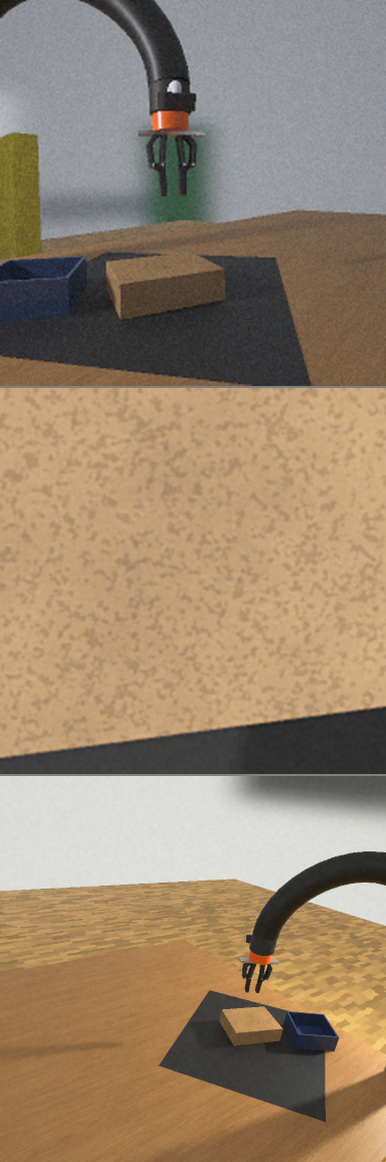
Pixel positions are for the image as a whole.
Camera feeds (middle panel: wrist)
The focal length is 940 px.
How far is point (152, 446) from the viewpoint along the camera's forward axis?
0.723 feet

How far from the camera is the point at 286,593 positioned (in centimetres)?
23.6

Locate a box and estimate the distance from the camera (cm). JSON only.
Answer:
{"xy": [173, 479], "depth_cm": 22.4}

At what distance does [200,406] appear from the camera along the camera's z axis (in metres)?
0.22

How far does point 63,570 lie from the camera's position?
9.03 inches

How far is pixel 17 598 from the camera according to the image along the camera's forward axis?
231 millimetres
